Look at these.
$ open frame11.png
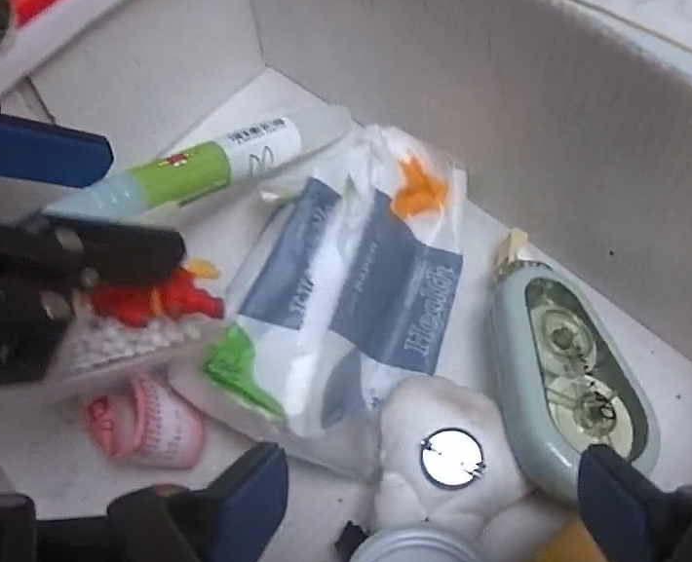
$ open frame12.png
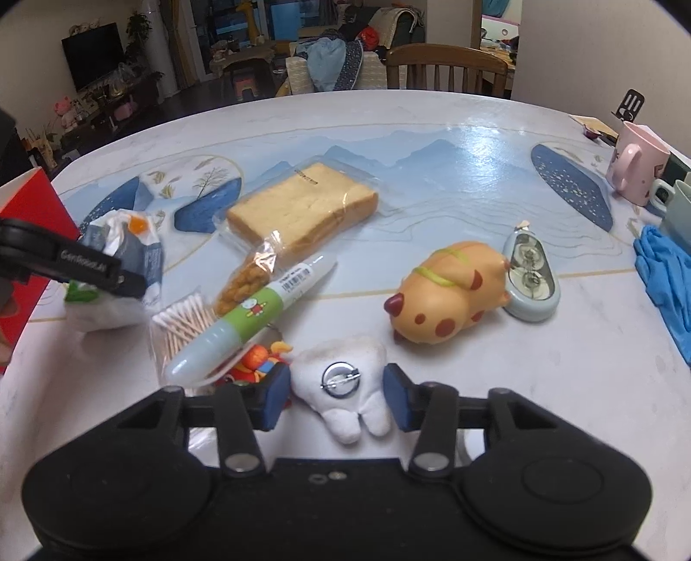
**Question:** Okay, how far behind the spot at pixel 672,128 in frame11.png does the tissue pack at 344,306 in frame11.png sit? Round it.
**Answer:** 5 cm

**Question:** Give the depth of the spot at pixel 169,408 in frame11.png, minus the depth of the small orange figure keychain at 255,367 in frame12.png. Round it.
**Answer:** 6 cm

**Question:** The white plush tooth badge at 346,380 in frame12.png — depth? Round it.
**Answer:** 14 cm

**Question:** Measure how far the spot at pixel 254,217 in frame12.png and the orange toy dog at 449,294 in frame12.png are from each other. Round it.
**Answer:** 16 cm

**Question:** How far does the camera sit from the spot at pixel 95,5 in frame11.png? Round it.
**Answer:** 23 cm

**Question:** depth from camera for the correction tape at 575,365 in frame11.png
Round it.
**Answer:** 22 cm

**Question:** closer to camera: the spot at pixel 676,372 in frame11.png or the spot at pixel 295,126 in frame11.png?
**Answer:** the spot at pixel 676,372 in frame11.png

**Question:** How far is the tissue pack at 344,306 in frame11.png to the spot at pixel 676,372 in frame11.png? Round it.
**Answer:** 12 cm

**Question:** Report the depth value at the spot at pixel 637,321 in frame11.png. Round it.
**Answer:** 24 cm

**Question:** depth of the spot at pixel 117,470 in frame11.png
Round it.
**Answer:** 24 cm

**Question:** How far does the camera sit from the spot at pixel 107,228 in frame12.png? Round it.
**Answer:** 20 cm

